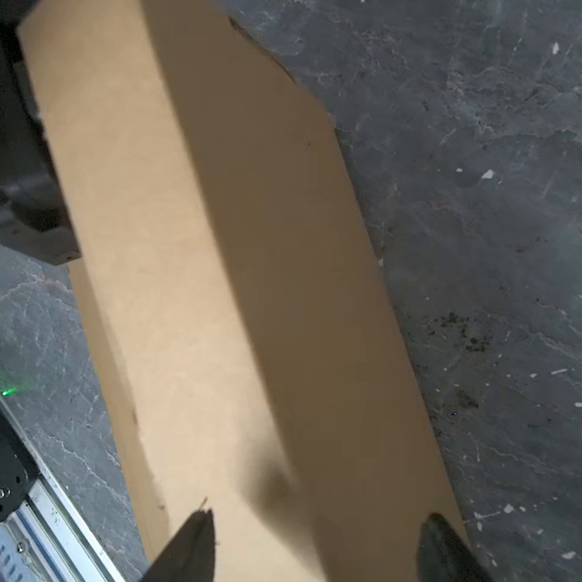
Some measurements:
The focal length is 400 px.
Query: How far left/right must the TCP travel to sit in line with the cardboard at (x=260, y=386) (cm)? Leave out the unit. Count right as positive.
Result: -1.7
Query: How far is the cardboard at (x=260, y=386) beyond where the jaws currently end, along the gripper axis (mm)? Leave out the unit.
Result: 24
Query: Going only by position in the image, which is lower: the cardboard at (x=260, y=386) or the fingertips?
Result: the fingertips
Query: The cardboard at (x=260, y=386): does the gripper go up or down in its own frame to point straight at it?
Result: up
